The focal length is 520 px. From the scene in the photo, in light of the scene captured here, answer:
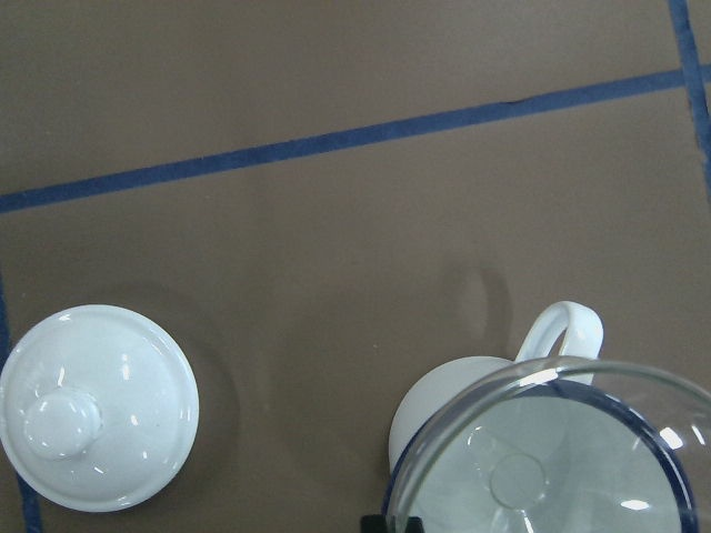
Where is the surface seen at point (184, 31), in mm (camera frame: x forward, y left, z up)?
(286, 95, 132)

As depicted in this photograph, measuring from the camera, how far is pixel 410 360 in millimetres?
279

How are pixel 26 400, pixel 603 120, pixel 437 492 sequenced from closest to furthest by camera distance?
pixel 437 492 → pixel 26 400 → pixel 603 120

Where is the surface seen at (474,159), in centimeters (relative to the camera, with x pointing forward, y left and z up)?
(27.9, -6.5, 5.9)

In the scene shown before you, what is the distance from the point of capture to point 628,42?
0.910 ft

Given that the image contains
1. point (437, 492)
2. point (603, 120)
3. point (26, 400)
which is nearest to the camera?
point (437, 492)

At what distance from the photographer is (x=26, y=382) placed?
0.258 m

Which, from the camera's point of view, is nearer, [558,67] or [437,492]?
[437,492]

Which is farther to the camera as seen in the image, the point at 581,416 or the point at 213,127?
the point at 213,127

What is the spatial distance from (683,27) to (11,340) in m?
0.407

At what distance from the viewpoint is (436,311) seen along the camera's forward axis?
27.9 cm

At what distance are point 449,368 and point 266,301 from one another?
104 millimetres

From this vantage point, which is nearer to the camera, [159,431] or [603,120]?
[159,431]

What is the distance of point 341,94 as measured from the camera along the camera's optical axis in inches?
11.11

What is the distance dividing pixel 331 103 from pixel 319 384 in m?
0.154

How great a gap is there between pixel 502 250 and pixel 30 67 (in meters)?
0.282

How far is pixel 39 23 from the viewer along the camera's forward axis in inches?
11.37

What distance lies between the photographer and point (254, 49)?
284 mm

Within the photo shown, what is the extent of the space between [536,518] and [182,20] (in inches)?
11.87

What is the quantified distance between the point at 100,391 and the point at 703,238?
1.051ft

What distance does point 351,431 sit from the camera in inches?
11.00

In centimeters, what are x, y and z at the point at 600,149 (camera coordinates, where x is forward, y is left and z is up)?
(27.7, -13.2, 6.4)

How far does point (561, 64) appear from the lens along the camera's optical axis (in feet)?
0.913
